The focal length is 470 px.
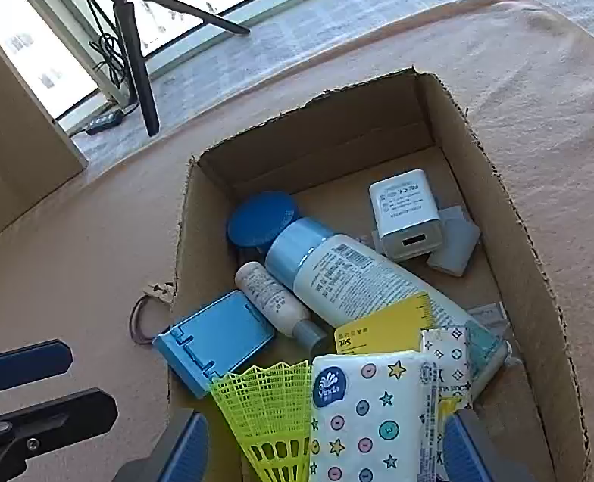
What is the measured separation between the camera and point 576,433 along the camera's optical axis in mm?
132

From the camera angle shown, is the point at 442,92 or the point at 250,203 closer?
the point at 442,92

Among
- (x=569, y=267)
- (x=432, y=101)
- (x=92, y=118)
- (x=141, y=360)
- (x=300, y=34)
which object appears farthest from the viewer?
(x=92, y=118)

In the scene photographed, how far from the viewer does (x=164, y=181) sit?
43.7cm

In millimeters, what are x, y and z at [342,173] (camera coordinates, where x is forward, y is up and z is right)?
(328, 48, 31)

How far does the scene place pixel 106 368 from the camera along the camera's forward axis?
1.076 feet

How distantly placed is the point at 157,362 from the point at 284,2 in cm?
49.2

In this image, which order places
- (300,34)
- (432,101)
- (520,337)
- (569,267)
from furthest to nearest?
(300,34)
(432,101)
(569,267)
(520,337)

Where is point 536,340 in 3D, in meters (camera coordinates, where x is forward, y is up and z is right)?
(0.180, -0.041, 0.104)

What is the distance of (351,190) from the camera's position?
31.9cm

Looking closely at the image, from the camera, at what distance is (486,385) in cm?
20.1

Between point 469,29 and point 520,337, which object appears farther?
point 469,29

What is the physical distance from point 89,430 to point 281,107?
1.104ft

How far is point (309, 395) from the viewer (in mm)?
199

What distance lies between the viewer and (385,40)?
432 millimetres

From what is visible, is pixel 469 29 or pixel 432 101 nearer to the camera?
pixel 432 101

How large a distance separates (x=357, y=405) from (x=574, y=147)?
0.743 feet

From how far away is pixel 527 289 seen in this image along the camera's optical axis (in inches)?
7.26

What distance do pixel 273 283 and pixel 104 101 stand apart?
19.83 inches

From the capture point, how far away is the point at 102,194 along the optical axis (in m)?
0.48

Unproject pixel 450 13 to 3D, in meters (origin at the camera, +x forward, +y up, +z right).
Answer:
(0.420, 0.237, 0.151)

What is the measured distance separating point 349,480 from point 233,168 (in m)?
0.22

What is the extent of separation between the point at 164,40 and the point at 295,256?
1.682ft
